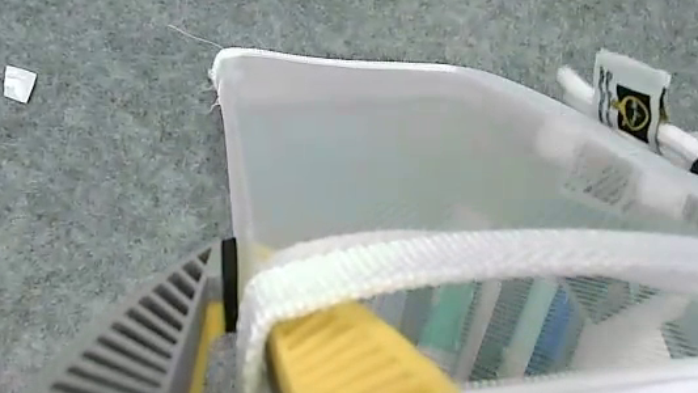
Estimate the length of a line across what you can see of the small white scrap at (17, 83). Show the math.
Actual span ~ 1.5 cm
Opposite edges: (12, 100), (23, 68)
Apparent span = sqrt((23 - 12)**2 + (100 - 68)**2) = 34 px
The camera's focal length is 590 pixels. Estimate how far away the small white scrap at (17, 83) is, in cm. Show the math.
Depth = focal length * actual span / apparent span = 590 * 1.5 / 34 = 26.0 cm
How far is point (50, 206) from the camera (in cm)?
26.6
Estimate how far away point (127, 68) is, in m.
0.28
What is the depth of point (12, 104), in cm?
26.5
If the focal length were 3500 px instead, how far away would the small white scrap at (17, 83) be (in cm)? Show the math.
Depth = focal length * actual span / apparent span = 3500 * 1.5 / 34 = 154.4 cm
